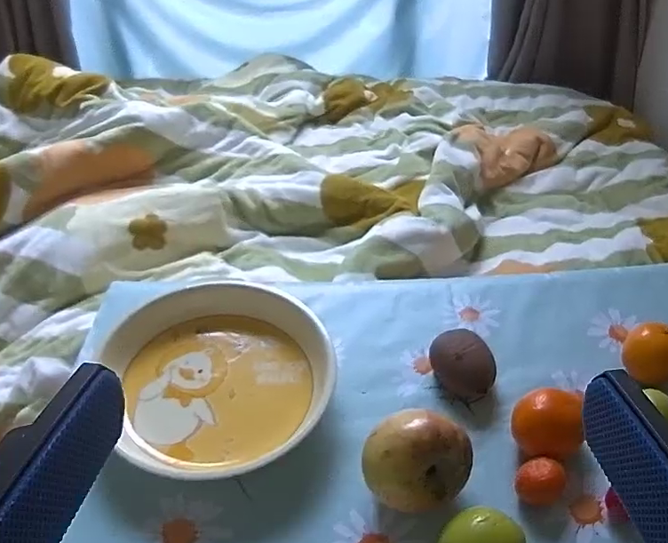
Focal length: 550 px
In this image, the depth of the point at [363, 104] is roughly 126.7 centimeters.
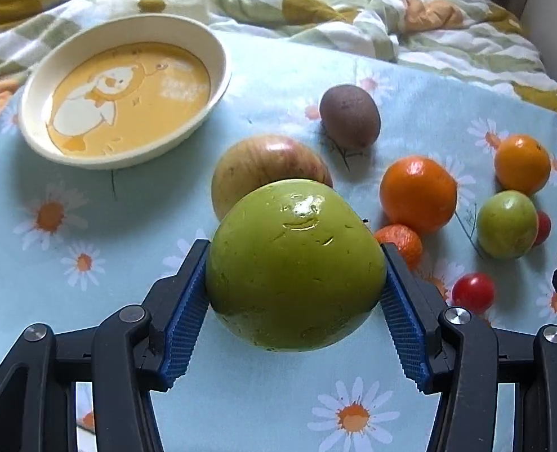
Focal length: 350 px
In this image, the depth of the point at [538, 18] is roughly 85.0 centimeters.
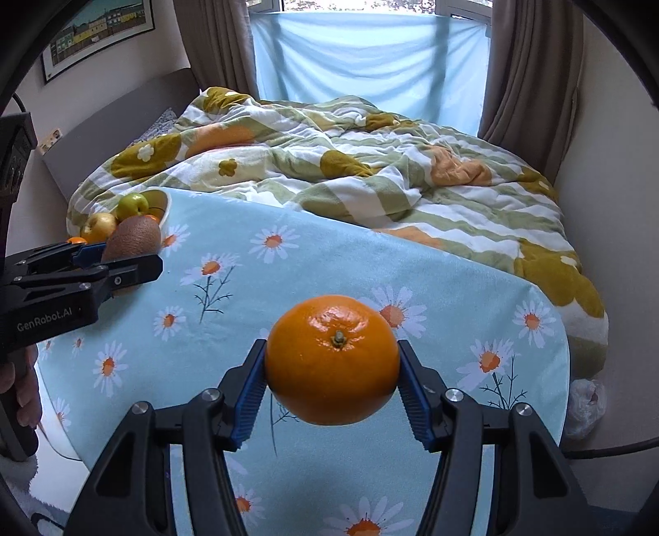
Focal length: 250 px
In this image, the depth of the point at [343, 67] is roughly 101.3 centimeters.
